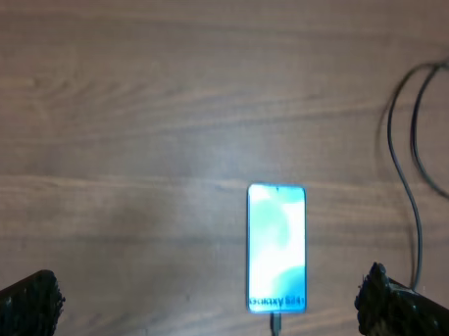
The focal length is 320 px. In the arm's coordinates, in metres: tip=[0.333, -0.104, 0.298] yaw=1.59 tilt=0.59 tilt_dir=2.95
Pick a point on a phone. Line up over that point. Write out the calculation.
Phone: pixel (276, 250)
Where the gripper would land: (180, 233)
Offset right in the image ~ 0.121 m
Offset up in the image ~ -0.019 m
Image right, in the arm's axes = (cos(yaw), sin(yaw)) = (cos(1.59), sin(1.59)) = (-0.019, 1.000)
Image up, in the arm's axes = (-sin(yaw), cos(yaw)) = (-1.000, -0.019)
Move = offset right * image right + offset up * image up = 0.121 * (-0.019, 1.000) + (-0.019) * (-1.000, -0.019) = (0.017, 0.121) m
Goal = tip + move = (0.333, -0.104) + (0.017, 0.121) = (0.350, 0.017) m
Distance to move = sqrt(0.017**2 + 0.121**2) = 0.122 m
Lined up to begin with (within 0.02 m)? 0.122 >= 0.02, so no
